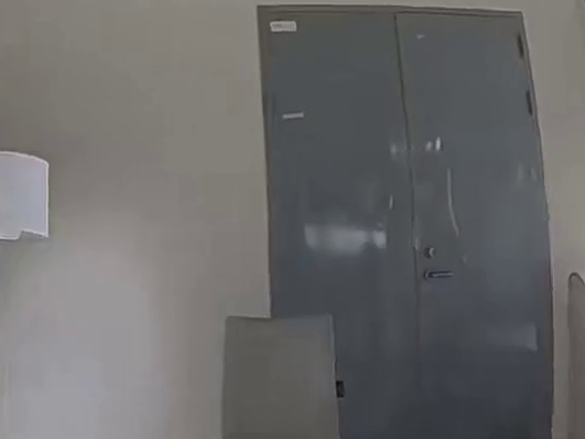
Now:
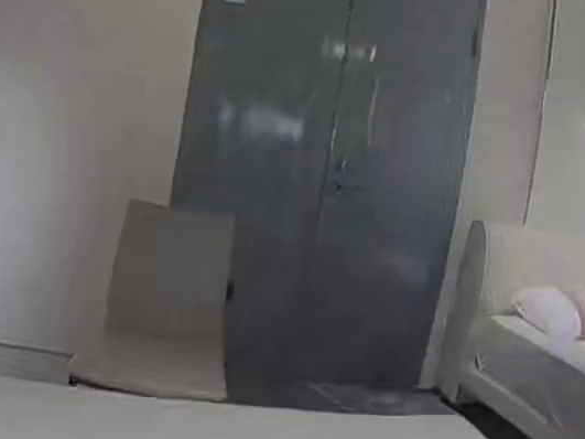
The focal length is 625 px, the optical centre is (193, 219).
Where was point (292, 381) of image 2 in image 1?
out of view
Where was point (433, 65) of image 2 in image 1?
[495, 133]
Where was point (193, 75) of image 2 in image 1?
[269, 195]
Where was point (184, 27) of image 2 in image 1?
[251, 151]
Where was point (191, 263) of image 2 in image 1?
[296, 367]
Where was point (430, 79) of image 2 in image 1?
[495, 148]
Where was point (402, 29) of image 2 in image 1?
[457, 106]
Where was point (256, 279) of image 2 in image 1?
[368, 380]
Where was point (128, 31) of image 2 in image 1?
[200, 165]
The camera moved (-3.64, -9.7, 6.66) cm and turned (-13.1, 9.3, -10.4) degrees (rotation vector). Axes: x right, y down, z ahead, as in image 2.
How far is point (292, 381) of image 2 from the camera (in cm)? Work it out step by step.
Match in image 1: out of view, so can't triangulate
Estimated depth ~ 302.3 cm
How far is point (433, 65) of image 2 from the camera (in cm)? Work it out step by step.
Match in image 1: (495, 133)
Lens distortion: too large to triangulate
Estimated depth ~ 289.7 cm
